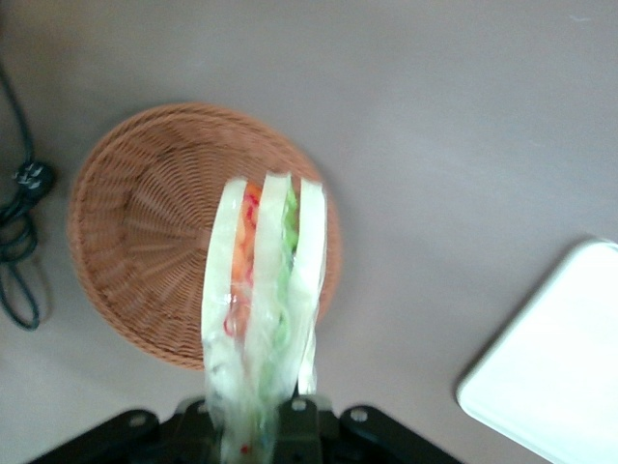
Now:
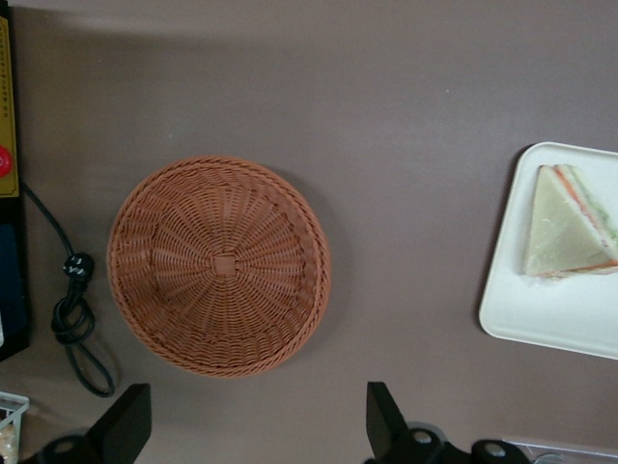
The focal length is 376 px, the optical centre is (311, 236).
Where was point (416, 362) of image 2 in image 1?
hidden
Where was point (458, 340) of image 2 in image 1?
[427, 403]
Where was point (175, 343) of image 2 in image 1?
[123, 307]
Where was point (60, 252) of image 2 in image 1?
[15, 152]
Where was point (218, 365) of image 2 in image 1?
[166, 348]
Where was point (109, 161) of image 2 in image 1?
[112, 66]
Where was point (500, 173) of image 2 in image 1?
[549, 255]
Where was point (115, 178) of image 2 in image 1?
[113, 89]
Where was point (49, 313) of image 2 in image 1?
out of view
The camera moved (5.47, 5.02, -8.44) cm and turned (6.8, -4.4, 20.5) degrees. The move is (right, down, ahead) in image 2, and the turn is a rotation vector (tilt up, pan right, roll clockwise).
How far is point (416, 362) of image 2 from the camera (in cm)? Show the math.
In image 1: hidden, so can't triangulate
Depth ≈ 54.1 cm
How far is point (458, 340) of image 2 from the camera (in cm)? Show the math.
In image 1: (427, 403)
Lens distortion: small
Without the rotation = (427, 403) rotated by (-6.8, 4.4, -20.5) degrees = (531, 403)
Parallax in x = 531 - 458 = 73 px
Pixels from centre = 531 - 311 = 220 px
Depth = (focal length × move right - pixels from centre × move ahead) / parallax = (376 × 5.47 - 220 × (-8.44)) / 73 = (2056.72 - (-1856.8)) / 73 = 3913.52 / 73 = 53.6 cm
